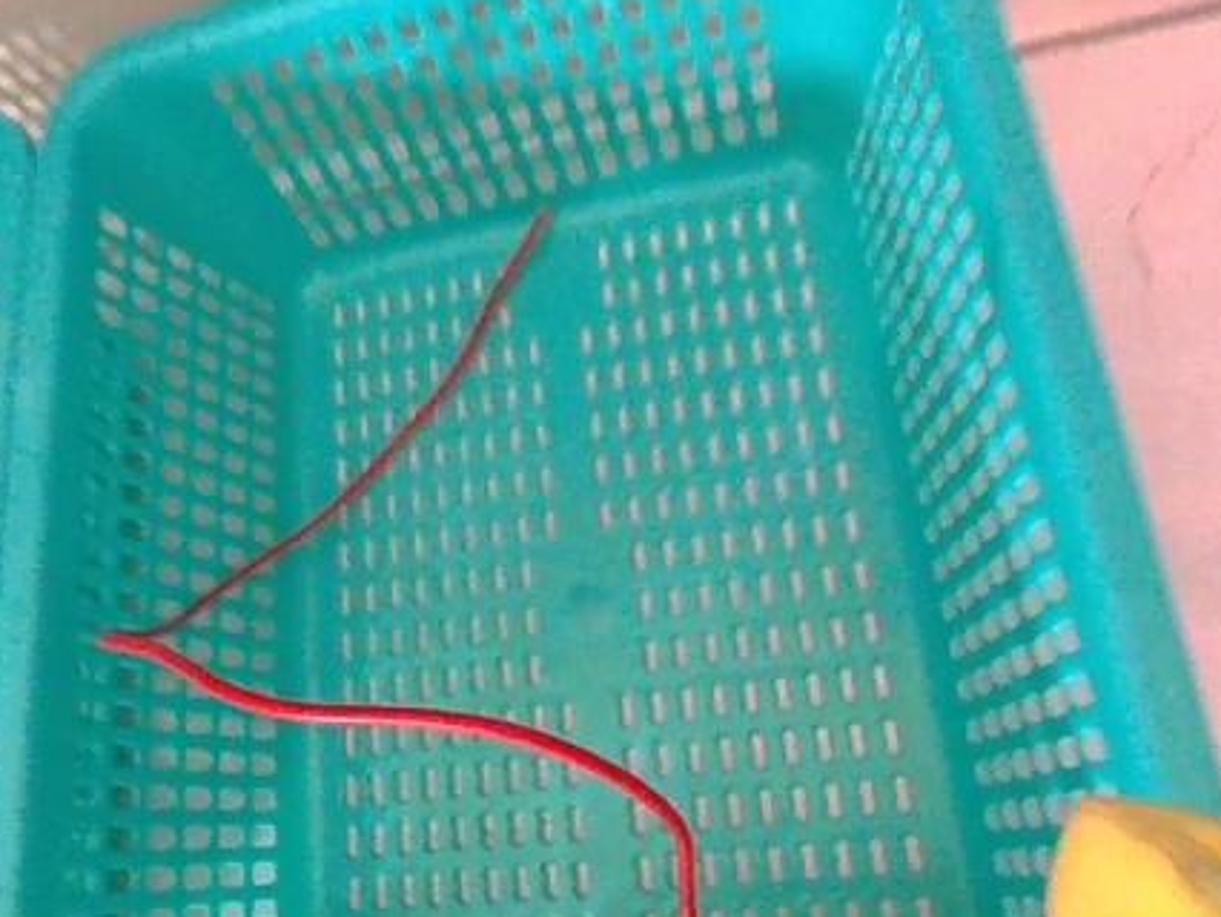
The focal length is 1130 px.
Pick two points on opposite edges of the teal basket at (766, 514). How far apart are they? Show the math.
Actual size ≈ 26.1 cm
Opposite edges: (18, 477), (1127, 477)
Size in the image = 1127 − 18 = 1109 px
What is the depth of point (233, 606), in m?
0.35
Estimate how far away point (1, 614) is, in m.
0.29
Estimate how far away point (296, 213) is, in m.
0.39
